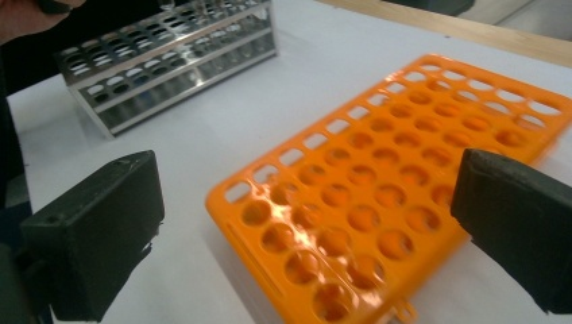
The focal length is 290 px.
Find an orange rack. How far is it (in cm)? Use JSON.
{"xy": [340, 228], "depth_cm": 16.4}
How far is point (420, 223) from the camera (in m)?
0.162
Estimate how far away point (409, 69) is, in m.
0.258
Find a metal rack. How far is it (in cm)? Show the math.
Location: (116, 84)
Endpoints: (76, 98), (271, 23)
Apparent span = √((271 − 76)² + (98 − 23)²) = 209 px
Physical span ≈ 23.9 cm
Distance = focal length × physical span ÷ apparent span = 290 × 23.9 ÷ 209 = 33.2 cm
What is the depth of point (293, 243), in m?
0.162
